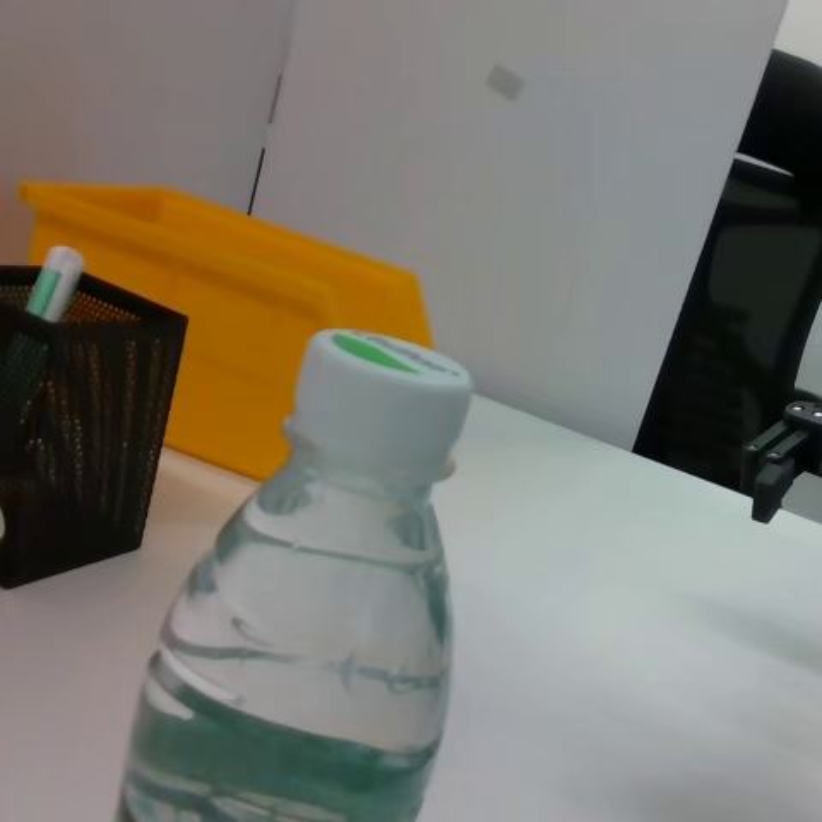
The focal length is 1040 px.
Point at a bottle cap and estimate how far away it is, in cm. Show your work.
Location: (382, 403)
Opposite edges: (299, 379), (459, 432)
Size in the image = √((459 − 299)² + (432 − 379)²) = 169 px
Physical size ≈ 3.1 cm
Depth = focal length × physical size / size in the image = 1040 × 3.1 / 169 = 19.1 cm
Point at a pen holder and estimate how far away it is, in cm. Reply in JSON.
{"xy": [89, 377], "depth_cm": 40.9}
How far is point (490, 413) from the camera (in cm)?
86.2
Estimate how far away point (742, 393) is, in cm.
191.4
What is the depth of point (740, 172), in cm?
190.3
